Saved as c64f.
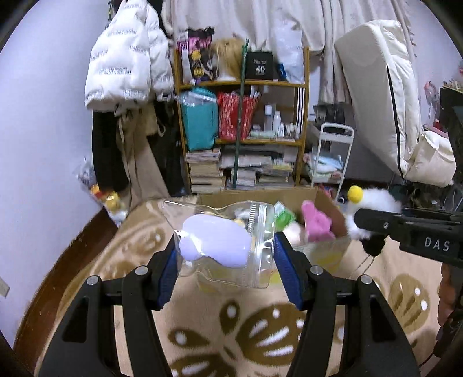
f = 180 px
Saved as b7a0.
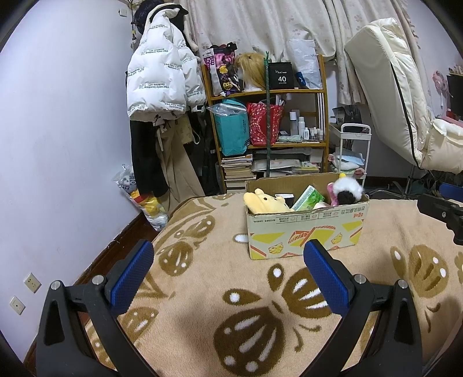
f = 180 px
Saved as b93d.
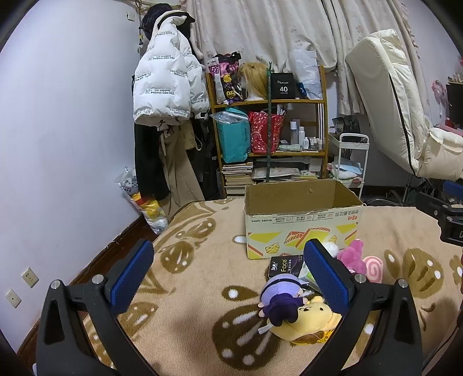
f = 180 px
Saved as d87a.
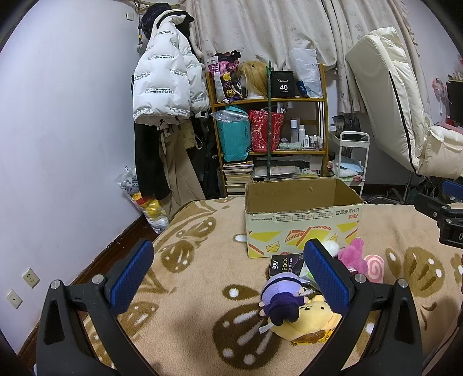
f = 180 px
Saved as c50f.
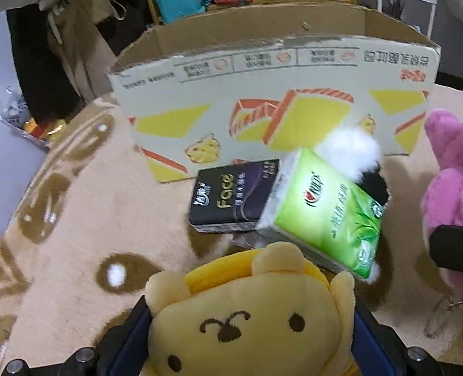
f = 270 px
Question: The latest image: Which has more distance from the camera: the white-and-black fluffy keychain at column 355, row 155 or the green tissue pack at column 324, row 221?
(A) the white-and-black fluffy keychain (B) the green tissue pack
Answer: (A) the white-and-black fluffy keychain

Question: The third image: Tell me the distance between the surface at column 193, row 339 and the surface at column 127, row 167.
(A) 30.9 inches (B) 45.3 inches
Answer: (B) 45.3 inches

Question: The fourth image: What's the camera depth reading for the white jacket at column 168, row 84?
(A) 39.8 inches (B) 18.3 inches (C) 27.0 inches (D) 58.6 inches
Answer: (C) 27.0 inches

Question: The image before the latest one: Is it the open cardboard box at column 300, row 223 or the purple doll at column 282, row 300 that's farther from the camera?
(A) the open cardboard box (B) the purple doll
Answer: (A) the open cardboard box

